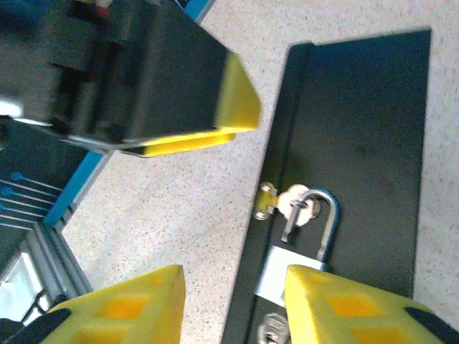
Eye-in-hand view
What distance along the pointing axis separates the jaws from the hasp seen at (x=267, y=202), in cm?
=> About 7.3cm.
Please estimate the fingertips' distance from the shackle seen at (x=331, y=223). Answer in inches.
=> The gap is 2.8in.
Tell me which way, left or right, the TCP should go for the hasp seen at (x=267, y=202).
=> Right, that's it.
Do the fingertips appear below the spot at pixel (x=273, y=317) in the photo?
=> No.
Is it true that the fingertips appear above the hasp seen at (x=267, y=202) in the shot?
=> No.
